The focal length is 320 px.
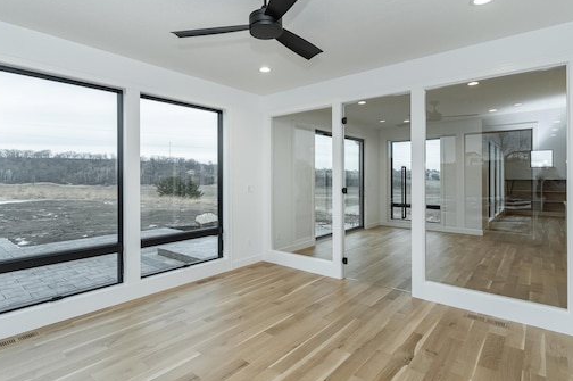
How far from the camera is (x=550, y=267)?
324 centimetres

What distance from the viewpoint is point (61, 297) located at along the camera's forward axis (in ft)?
10.4

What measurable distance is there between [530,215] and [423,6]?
2.38 m

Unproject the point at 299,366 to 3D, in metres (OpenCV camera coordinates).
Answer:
(0.09, 1.30, 2.47)

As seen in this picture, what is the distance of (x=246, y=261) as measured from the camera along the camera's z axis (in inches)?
200

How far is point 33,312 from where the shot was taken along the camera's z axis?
2.96 metres

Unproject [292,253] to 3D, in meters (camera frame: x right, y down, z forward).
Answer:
(0.09, 0.97, 5.12)

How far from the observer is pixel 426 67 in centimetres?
364

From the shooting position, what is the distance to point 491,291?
3.43m

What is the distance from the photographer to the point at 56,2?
2.38 meters

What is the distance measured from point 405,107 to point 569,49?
155 centimetres

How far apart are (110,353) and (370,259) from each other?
3.71 metres

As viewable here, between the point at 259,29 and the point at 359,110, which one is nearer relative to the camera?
the point at 259,29

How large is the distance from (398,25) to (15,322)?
4.33m

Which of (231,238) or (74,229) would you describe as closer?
(74,229)

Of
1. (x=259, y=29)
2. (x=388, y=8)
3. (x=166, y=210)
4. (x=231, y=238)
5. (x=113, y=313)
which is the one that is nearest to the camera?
(x=259, y=29)

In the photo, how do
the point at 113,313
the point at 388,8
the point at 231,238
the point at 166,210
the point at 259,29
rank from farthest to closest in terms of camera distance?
the point at 231,238
the point at 166,210
the point at 113,313
the point at 388,8
the point at 259,29

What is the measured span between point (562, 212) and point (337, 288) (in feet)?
7.97

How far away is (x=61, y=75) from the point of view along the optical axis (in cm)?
309

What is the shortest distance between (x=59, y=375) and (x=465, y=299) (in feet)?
12.1

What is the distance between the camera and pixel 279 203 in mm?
5347

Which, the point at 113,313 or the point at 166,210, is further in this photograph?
the point at 166,210

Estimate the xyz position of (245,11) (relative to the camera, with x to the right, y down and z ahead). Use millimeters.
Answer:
(-343, -1473, 2555)
